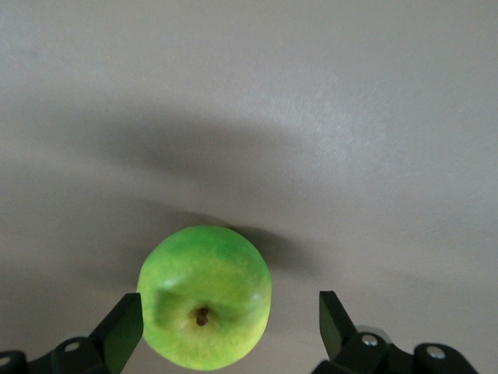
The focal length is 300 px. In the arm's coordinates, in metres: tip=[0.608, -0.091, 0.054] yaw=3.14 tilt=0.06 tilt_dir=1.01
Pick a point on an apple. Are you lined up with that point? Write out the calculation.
Apple: at (205, 286)
Spot straight below the gripper: (231, 297)
Error right in the image ~ -0.012 m
Error up in the image ~ 0.011 m
Image right, in the arm's axes = (cos(yaw), sin(yaw)) = (cos(3.14), sin(3.14)) = (-1.000, 0.002)
Image up, in the arm's axes = (-sin(yaw), cos(yaw)) = (-0.002, -1.000)
Move = error right * image right + error up * image up = -0.012 * (-1.000, 0.002) + 0.011 * (-0.002, -1.000) = (0.012, -0.011) m
Goal = tip + move = (0.608, -0.091) + (0.012, -0.011) = (0.620, -0.102) m
Length of the move = sqrt(0.012**2 + (-0.011)**2) = 0.016 m
Lined up (within 0.02 m)? 0.016 < 0.02, so yes
